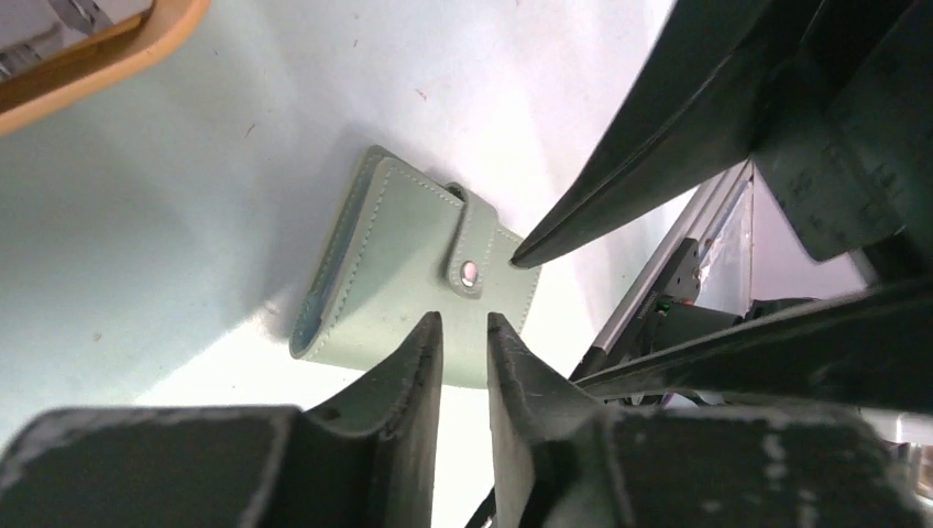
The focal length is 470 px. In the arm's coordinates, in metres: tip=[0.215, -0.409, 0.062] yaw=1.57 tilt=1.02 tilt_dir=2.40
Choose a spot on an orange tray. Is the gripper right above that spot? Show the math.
Orange tray: pixel (95, 65)
Where the gripper would land: (398, 302)
Error right in the picture ≈ -0.083 m
Error up in the picture ≈ 0.066 m
Picture right, in the arm's axes = (cos(yaw), sin(yaw)) = (cos(1.57), sin(1.57)) = (0.001, 1.000)
Picture up, in the arm's axes = (-sin(yaw), cos(yaw)) = (-1.000, 0.001)
Move = error right × picture right + error up × picture up = -0.083 × (0.001, 1.000) + 0.066 × (-1.000, 0.001) = (-0.066, -0.083) m
New position = tip + move = (0.215, -0.409) + (-0.066, -0.083) = (0.149, -0.492) m
Distance to move = √((-0.066)² + (-0.083)²) = 0.106 m
Lined up (within 0.02 m)? 0.106 ≥ 0.02, so no
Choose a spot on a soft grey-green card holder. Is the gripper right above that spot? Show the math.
Soft grey-green card holder: pixel (423, 246)
Where the gripper would land: (398, 302)
Error right in the picture ≈ 0.011 m
Error up in the picture ≈ 0.019 m
Picture right, in the arm's axes = (cos(yaw), sin(yaw)) = (cos(1.57), sin(1.57)) = (0.001, 1.000)
Picture up, in the arm's axes = (-sin(yaw), cos(yaw)) = (-1.000, 0.001)
Move = error right × picture right + error up × picture up = 0.011 × (0.001, 1.000) + 0.019 × (-1.000, 0.001) = (-0.019, 0.011) m
New position = tip + move = (0.215, -0.409) + (-0.019, 0.011) = (0.196, -0.398) m
Distance to move = √((-0.019)² + 0.011²) = 0.022 m
Lined up (within 0.02 m)? 0.022 ≥ 0.02, so no
